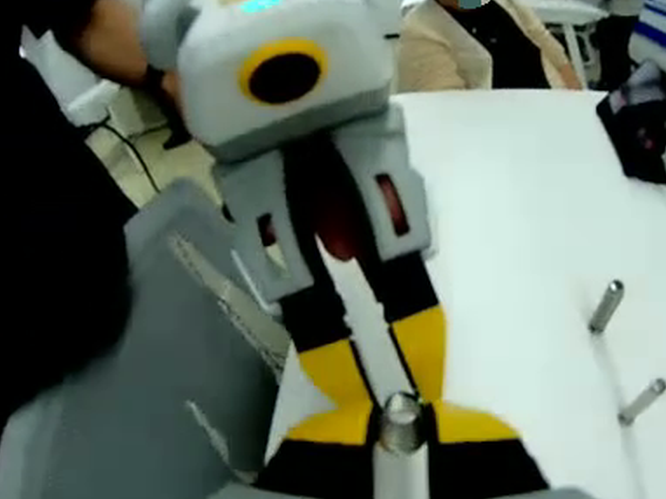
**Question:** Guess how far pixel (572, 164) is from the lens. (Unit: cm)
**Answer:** Depth: 39.3 cm.

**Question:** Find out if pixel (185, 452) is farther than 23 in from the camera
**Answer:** no

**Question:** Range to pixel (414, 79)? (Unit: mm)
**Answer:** Approximately 845 mm.

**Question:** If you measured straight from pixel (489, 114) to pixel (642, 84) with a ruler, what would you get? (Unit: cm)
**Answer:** Close to 26.9 cm.

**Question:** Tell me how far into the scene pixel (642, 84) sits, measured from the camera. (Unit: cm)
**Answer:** 36.6 cm or so.

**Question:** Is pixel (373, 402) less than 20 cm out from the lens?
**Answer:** yes

